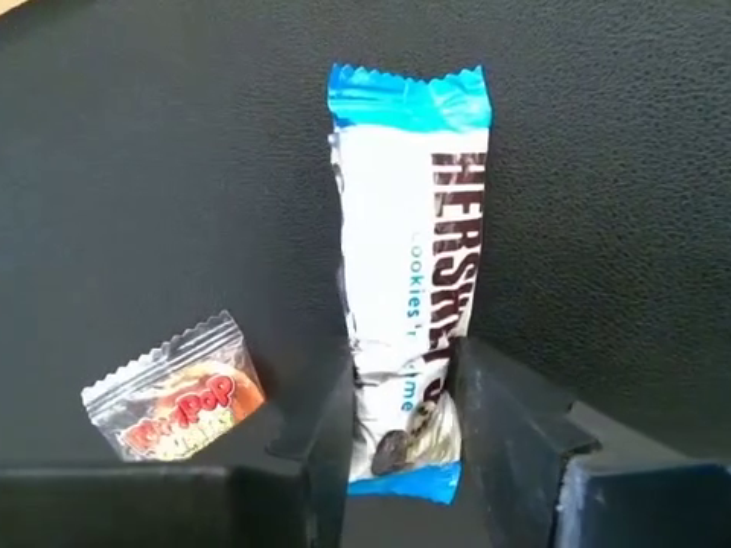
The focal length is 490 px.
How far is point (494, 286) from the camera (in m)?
0.092
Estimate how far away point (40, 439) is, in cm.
11.4
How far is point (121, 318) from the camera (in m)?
0.104
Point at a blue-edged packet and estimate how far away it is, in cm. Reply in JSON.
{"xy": [407, 139], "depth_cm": 7.4}
